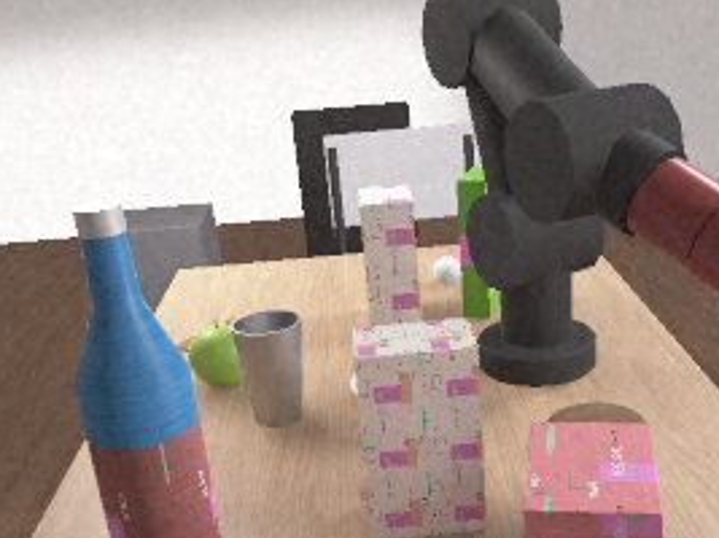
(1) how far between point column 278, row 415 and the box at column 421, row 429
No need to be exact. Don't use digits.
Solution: Two hundred seventy-four millimetres.
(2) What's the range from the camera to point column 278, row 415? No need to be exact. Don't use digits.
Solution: Nine hundred fifty-three millimetres.
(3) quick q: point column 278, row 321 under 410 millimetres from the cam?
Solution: No.
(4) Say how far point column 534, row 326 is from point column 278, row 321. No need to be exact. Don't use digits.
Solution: Two hundred sixty-nine millimetres.
